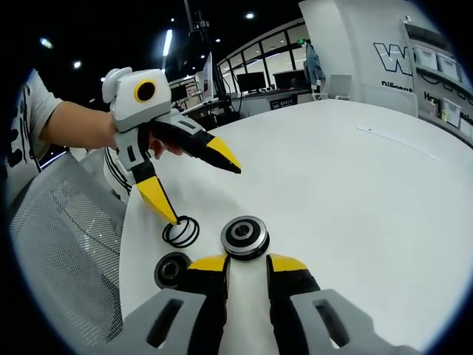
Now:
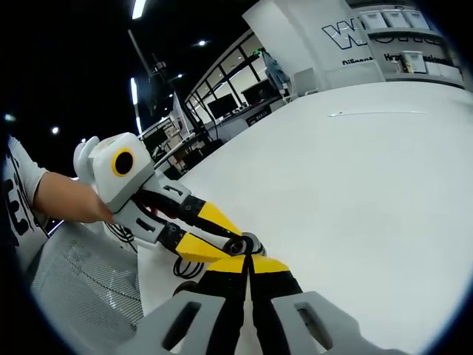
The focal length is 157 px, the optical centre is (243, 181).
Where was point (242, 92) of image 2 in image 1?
[274, 75]
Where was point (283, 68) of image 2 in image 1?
[322, 65]
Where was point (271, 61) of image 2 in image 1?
[313, 54]
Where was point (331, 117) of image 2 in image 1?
[359, 130]
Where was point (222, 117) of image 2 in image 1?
[246, 92]
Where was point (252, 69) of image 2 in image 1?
[291, 56]
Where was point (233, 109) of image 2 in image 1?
[260, 88]
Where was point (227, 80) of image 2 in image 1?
[263, 58]
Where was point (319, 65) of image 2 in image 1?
[359, 76]
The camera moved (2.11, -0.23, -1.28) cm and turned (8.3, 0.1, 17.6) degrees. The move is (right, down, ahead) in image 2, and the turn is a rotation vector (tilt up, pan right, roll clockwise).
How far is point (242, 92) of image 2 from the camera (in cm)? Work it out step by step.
Same point in image 1: (274, 75)
Lens distortion: too large to triangulate
Estimated depth ~ 308.5 cm
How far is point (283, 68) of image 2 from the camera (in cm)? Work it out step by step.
Same point in image 1: (322, 65)
Lens distortion: too large to triangulate
Estimated depth ~ 191.0 cm
